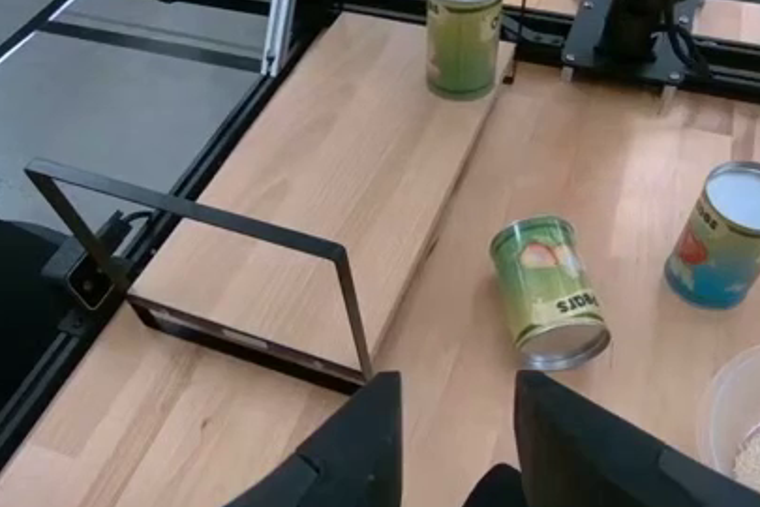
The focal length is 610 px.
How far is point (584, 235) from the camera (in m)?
0.53
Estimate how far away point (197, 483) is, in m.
0.42
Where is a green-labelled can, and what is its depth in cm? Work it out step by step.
Pixel: (552, 308)
Edges: (522, 220), (571, 368)
Span in pixels = √((571 - 522)² + (368 - 220)²) = 156 px
Real span ≈ 11.7 cm
Distance = focal length × real span / span in pixels = 610 × 11.7 / 156 = 45.8 cm
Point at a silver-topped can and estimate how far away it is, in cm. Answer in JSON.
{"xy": [749, 209], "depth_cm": 41.7}
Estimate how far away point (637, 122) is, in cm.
61.3
